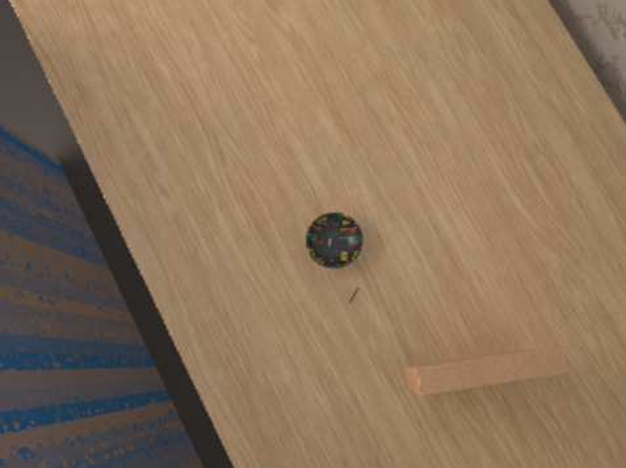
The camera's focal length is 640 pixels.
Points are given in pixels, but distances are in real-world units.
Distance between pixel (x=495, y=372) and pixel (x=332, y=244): 346 millimetres
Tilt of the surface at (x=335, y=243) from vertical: 90°
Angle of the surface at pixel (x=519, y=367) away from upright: 90°
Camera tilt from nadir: 12°
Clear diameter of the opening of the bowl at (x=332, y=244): 76 millimetres
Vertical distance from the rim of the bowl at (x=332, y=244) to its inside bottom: 18 millimetres
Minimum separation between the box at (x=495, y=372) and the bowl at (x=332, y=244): 165 millimetres
